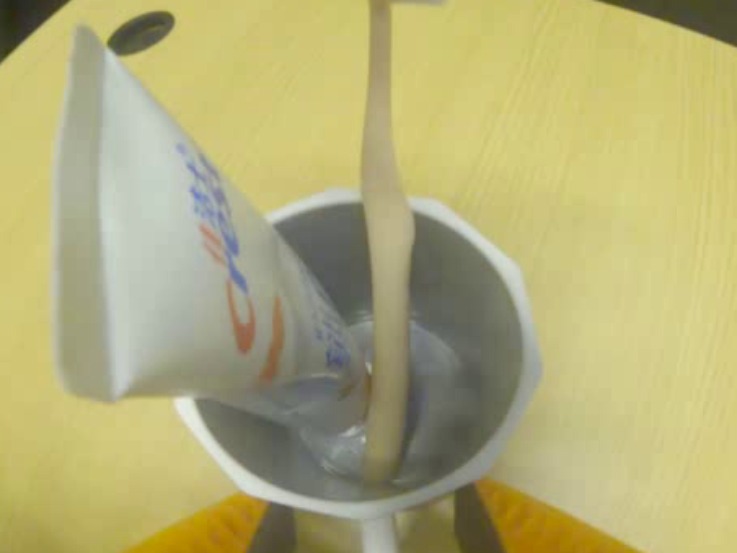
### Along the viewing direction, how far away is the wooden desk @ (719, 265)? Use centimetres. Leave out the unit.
23.3

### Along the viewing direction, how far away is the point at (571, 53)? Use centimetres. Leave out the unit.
29.9

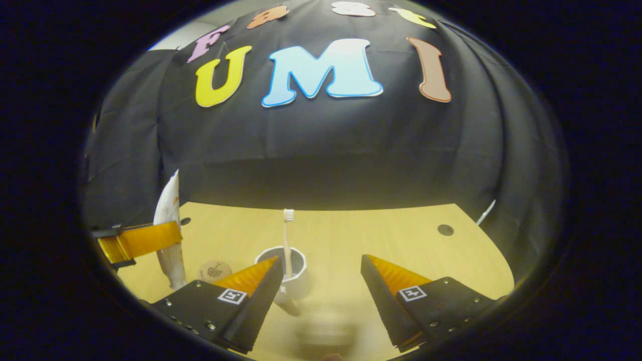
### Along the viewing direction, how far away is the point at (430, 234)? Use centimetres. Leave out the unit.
34.6

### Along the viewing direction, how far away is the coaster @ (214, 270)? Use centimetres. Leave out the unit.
26.0

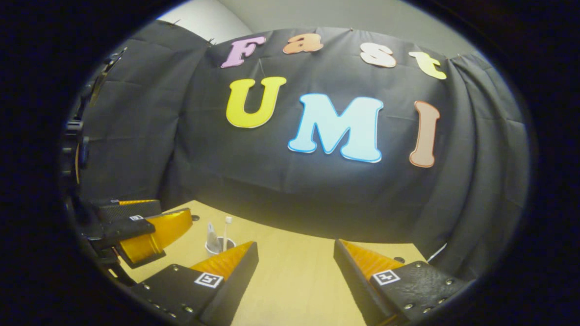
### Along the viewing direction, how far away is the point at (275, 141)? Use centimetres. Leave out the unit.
63.0

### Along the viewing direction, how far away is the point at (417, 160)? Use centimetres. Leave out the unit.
47.0

